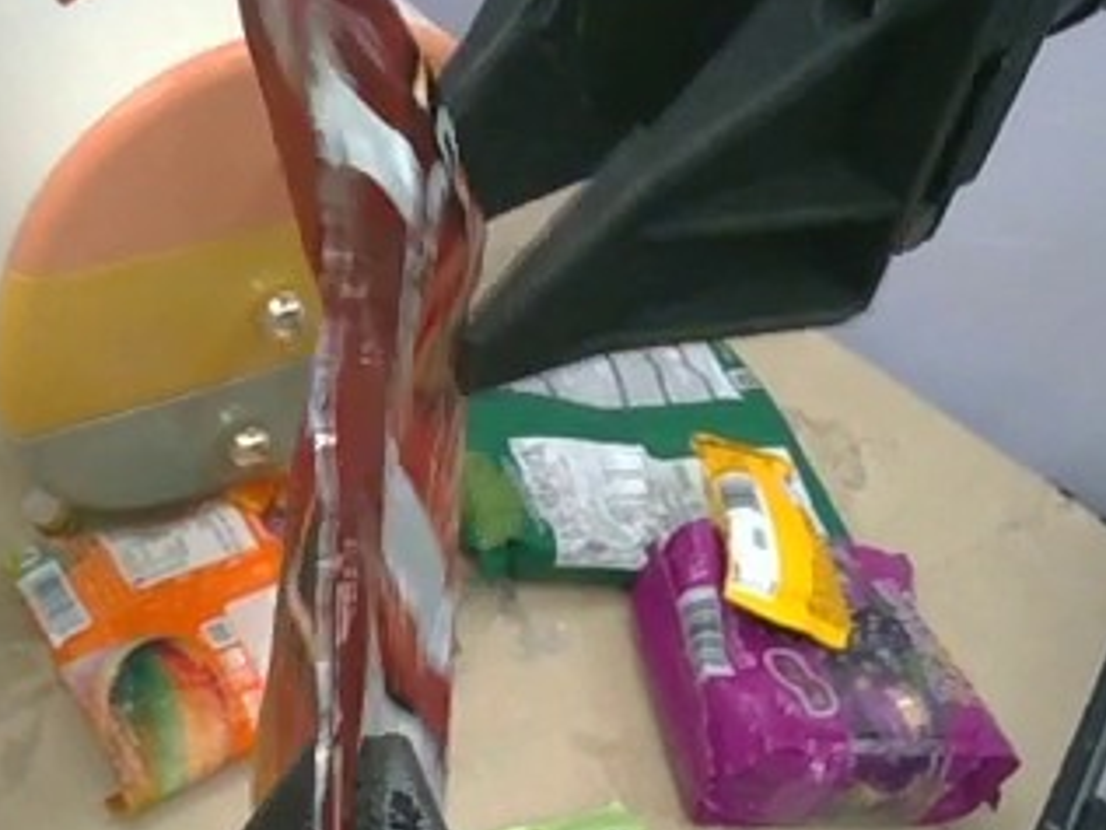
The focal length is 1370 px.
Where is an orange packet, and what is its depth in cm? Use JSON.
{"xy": [152, 611], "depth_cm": 56.7}
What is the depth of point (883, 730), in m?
0.601
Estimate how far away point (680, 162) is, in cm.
20.6
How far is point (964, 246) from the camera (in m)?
0.848
